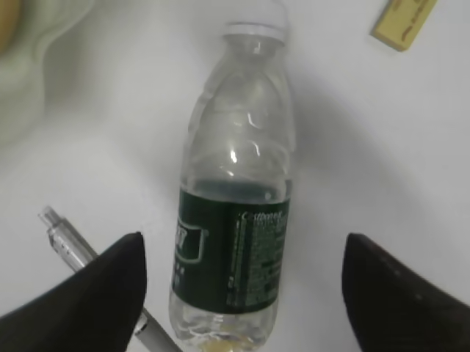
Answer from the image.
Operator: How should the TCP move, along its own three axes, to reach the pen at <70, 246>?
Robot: 10.2 centimetres left / 5.3 centimetres down / 8.5 centimetres forward.
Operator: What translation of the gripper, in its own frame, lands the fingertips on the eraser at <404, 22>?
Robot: 8.9 centimetres right / 7.3 centimetres up / 11.1 centimetres forward.
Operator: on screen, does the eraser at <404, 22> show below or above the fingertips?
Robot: Above.
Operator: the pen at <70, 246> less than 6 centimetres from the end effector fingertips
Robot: No.
